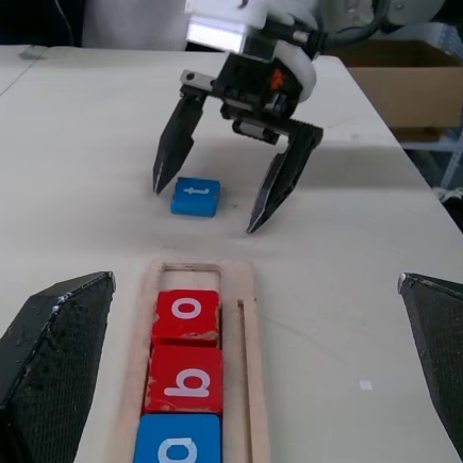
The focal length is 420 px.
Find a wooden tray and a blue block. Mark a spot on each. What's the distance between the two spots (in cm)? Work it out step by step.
Wooden tray: at (246, 457), depth: about 15.8 cm
Blue block: at (178, 455), depth: about 15.3 cm
Offset in the image plane: about 2.5 cm
Depth offset = 15.8 - 15.3 = 0.5 cm
Distance = sqrt(offset in the image plane^2 + depth offset^2) = sqrt(2.5^2 + 0.5^2) = 2.5 cm
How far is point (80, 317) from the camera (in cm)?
8.1
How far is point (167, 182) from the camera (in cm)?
29.5
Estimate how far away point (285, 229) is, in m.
0.27
